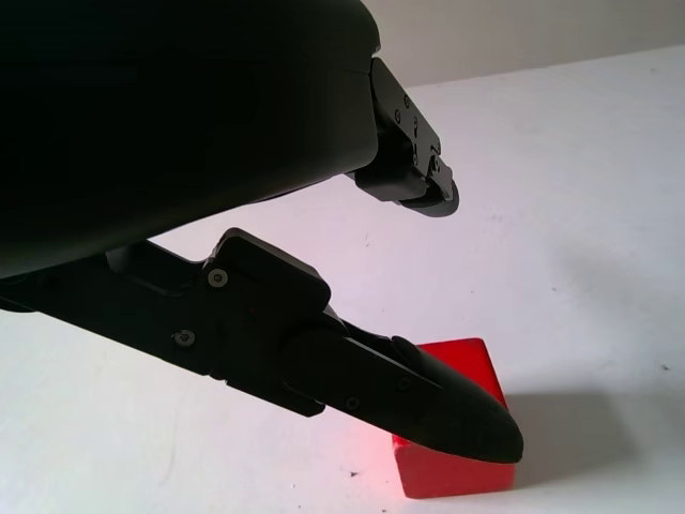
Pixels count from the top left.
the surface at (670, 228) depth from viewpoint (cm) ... 29.4
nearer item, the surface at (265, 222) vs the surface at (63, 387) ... surface at (63, 387)
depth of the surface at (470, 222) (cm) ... 34.4
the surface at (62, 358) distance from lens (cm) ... 30.8
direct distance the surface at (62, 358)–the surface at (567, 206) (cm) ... 40.5
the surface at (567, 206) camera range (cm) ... 33.4
